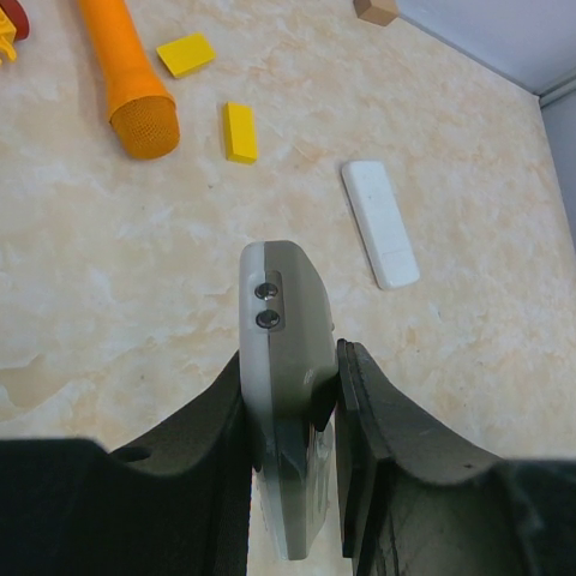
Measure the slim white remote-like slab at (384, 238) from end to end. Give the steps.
Physical span ≈ 13.2 cm
Edges: (360, 161), (400, 285)
Span in pixels = √((400 - 360)² + (285 - 161)²) = 130 px
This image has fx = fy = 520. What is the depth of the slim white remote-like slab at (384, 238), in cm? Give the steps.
Distance from the camera = focal length · physical span / span in pixels = 520 · 13.2 / 130 = 52.8 cm
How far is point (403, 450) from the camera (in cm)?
8.3
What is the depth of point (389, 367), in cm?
49.7
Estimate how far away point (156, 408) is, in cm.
35.0
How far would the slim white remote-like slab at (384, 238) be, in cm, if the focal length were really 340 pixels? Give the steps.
Distance from the camera = focal length · physical span / span in pixels = 340 · 13.2 / 130 = 34.5 cm
